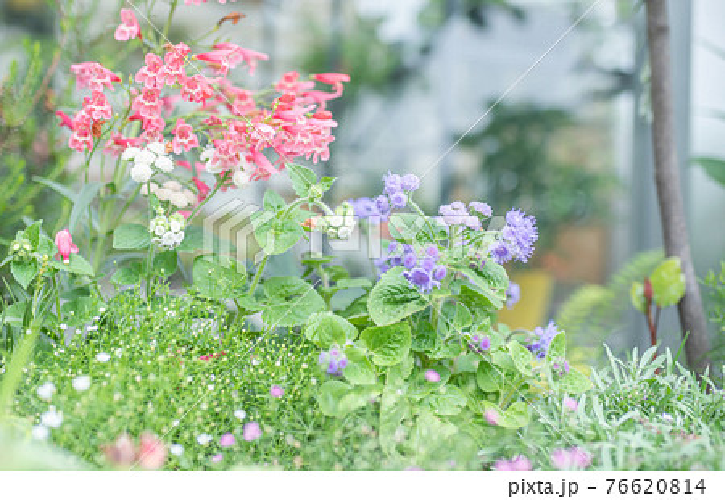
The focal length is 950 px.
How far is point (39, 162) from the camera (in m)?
1.259
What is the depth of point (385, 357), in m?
0.858
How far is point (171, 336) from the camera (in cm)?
89.2
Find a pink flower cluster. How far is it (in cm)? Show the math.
Pixel: (89, 105)
Edge pixels: (79, 150), (99, 63)
Span in pixels = √((99 − 79)² + (150 − 63)²) = 89 px
Real span ≈ 9.0 cm
Depth = focal length × real span ÷ span in pixels = 950 × 9.0 ÷ 89 = 96.1 cm
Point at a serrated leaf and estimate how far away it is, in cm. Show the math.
Pixel: (290, 302)
Edge pixels: (266, 305), (323, 300)
Span in pixels = √((323 − 266)² + (305 − 300)²) = 57 px
Real span ≈ 5.6 cm
Depth = focal length × real span ÷ span in pixels = 950 × 5.6 ÷ 57 = 93.3 cm
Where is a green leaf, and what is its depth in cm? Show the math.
Pixel: (393, 299)
Edge pixels: (369, 312), (413, 287)
Span in pixels = √((413 − 369)² + (312 − 287)²) = 51 px
Real span ≈ 4.6 cm
Depth = focal length × real span ÷ span in pixels = 950 × 4.6 ÷ 51 = 85.7 cm
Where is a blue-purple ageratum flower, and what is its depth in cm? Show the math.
Pixel: (516, 237)
Edge pixels: (501, 263), (529, 215)
Span in pixels = √((529 − 501)² + (263 − 215)²) = 56 px
Real span ≈ 5.2 cm
Depth = focal length × real span ÷ span in pixels = 950 × 5.2 ÷ 56 = 88.2 cm
